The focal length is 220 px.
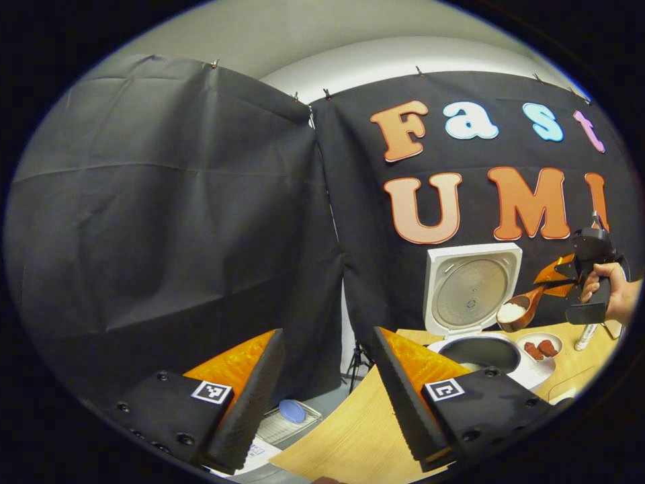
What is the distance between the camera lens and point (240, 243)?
22.23 inches

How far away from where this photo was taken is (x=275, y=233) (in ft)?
2.30

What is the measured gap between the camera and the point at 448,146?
0.71 meters

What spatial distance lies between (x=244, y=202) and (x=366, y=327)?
3.011 ft

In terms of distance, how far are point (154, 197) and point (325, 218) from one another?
0.76 m

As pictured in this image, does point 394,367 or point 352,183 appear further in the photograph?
point 352,183

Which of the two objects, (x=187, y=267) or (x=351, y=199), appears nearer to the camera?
(x=187, y=267)

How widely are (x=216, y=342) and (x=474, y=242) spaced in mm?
933

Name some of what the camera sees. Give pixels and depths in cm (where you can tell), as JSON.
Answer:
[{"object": "rice cooker", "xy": [485, 352], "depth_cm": 33.1}, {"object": "wooden spoon", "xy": [515, 313]}]

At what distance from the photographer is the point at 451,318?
413mm

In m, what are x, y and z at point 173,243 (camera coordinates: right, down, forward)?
(-0.334, 0.002, 0.399)

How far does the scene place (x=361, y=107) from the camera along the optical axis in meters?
0.95

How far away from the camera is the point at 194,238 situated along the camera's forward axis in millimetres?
445

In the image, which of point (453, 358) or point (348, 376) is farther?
point (348, 376)

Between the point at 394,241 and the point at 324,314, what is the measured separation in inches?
19.65

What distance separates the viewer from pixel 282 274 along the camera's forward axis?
712 millimetres

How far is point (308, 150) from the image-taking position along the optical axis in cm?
99.3

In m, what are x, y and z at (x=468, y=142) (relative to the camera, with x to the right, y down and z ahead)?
(0.597, -0.471, 0.640)
